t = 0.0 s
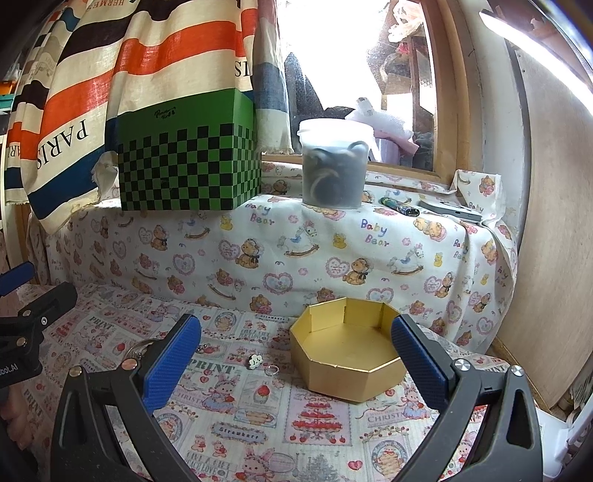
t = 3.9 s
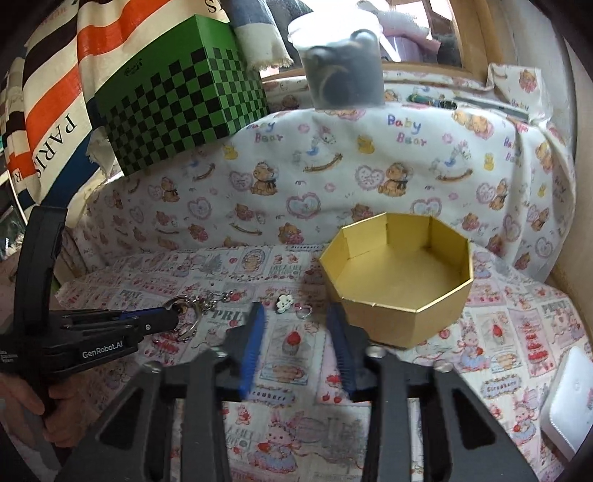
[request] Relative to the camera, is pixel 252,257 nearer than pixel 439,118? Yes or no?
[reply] No
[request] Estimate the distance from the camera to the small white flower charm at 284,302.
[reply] 19.8 cm
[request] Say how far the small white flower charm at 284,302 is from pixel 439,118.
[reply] 21.8 cm
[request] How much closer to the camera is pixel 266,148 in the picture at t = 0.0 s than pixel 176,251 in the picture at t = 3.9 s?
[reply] 4.7 cm
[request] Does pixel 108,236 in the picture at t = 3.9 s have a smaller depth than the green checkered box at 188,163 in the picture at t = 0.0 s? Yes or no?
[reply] No
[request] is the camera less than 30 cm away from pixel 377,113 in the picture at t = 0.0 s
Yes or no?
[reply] No
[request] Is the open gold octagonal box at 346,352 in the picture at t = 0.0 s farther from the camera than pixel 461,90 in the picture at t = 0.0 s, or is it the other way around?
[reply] Pixel 461,90 in the picture at t = 0.0 s
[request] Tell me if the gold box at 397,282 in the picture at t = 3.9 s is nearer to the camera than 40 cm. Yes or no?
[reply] Yes
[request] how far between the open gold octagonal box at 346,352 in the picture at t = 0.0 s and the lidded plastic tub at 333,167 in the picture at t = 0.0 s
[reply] 20.5 cm
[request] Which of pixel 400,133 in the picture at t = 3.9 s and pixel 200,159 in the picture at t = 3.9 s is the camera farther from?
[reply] Pixel 200,159 in the picture at t = 3.9 s
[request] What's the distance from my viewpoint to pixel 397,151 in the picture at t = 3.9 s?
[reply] 17.6 cm
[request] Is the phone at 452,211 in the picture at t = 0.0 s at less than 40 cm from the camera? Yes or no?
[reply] Yes
